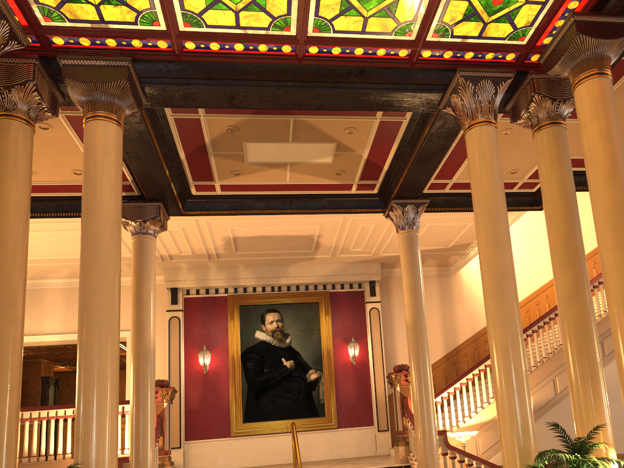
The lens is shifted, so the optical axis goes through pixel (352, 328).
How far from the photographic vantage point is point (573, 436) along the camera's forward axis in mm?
10044

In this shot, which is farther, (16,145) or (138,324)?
(138,324)

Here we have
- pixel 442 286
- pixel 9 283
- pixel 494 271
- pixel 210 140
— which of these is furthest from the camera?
pixel 442 286

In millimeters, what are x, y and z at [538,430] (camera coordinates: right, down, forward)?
(3510, 1920, 9960)

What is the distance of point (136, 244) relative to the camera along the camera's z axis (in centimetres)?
812

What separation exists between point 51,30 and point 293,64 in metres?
2.32

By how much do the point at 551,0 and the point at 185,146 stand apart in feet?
15.7

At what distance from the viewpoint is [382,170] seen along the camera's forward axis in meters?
8.41

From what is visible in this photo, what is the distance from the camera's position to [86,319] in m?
4.73

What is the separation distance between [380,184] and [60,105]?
15.7 feet

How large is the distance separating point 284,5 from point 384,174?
3727 mm

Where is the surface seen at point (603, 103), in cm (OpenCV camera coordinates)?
(234, -212, 501)

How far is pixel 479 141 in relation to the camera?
5.72 meters

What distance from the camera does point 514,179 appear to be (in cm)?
913

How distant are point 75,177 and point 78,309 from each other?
4049 mm

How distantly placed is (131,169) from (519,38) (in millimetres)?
5087

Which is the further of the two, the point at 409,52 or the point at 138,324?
the point at 138,324

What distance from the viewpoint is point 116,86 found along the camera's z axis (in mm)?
5120

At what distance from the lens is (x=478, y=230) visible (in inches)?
222

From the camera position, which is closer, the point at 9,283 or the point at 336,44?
the point at 9,283

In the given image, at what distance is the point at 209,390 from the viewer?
12622mm

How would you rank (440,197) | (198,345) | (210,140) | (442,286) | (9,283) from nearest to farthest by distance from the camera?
1. (9,283)
2. (210,140)
3. (440,197)
4. (198,345)
5. (442,286)

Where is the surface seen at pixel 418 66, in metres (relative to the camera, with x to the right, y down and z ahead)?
(0.69, -2.93, 5.93)
